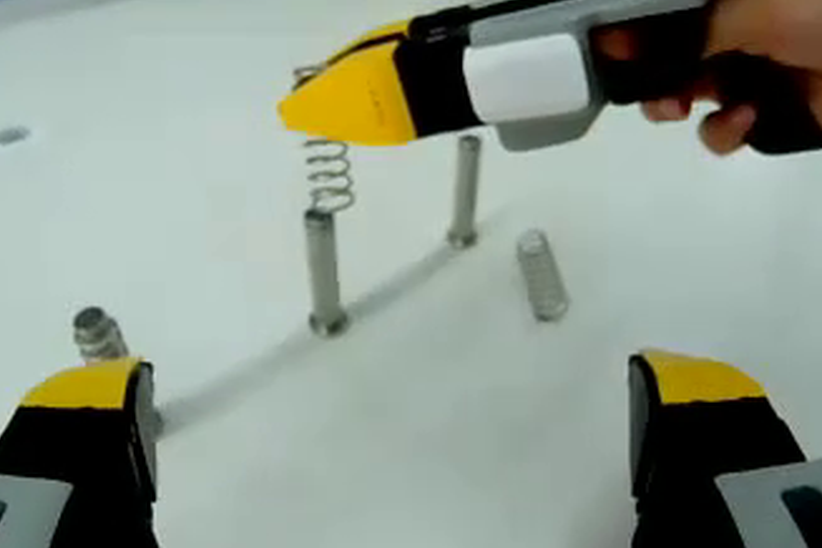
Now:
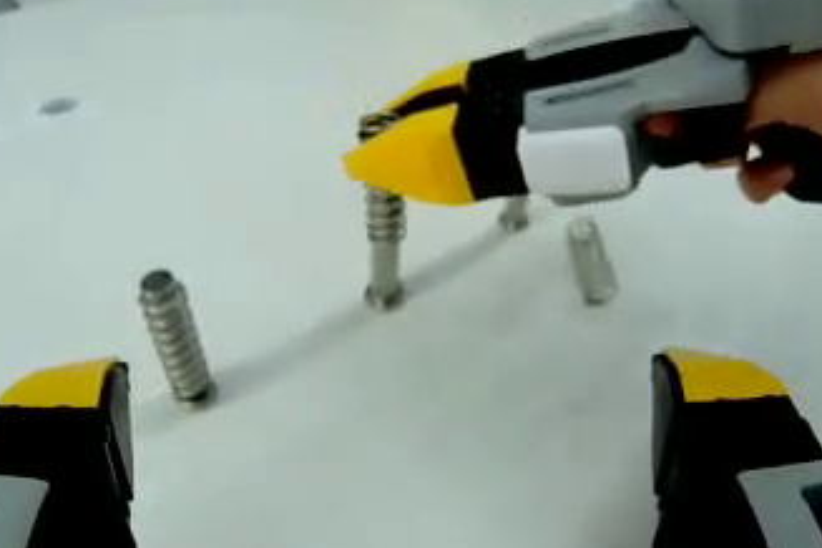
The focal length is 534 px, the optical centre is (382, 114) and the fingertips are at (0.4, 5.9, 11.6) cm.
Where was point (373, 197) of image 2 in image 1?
[310, 228]
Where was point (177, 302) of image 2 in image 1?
[111, 339]
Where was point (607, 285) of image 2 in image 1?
[558, 300]
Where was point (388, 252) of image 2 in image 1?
[328, 280]
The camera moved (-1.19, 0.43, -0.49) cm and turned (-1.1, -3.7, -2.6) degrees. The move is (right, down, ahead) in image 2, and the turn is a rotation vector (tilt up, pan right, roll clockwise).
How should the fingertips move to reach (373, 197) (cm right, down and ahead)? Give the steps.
Match in image 1: (310, 228)
Lens distortion: small
Without the rotation = (310, 228) rotated by (1.1, 3.7, 2.6) degrees = (340, 214)
Disparity in x = 340 - 373 = -33 px
Pixels from centre = 340 - 382 = -42 px
Depth = (focal length * move right - pixels from centre * move ahead) / disparity = (534 * (-1.19) - (-42) * (-0.49)) / (-33) = (-635.46 - 20.58) / (-33) = -656.04 / (-33) = 19.9 cm
Right of the camera = (x - centre x) * depth / focal length = (373 - 382) * 19.9 / 534 = -0.3 cm
Down from the camera = (y - centre y) * depth / focal length = (197 - 114) * 19.9 / 534 = 3.1 cm
Offset = (right, down, depth) - fingertips = (-0.3, 3.1, 19.9) - (0.4, 5.9, 11.6) = (-0.7, -2.8, 8.3) cm
If I closed now, would that point be between the fingertips? no
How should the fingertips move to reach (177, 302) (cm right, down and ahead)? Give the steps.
Match in image 1: (111, 339)
Lens distortion: too large to triangulate
Depth ≈ 14.9 cm
Right of the camera ≈ -6.3 cm
Down from the camera ≈ 5.8 cm
Offset = (right, down, depth) - fingertips = (-6.3, 5.8, 14.9) - (0.4, 5.9, 11.6) = (-6.7, -0.1, 3.3) cm
If I closed now, would that point be between the fingertips? no
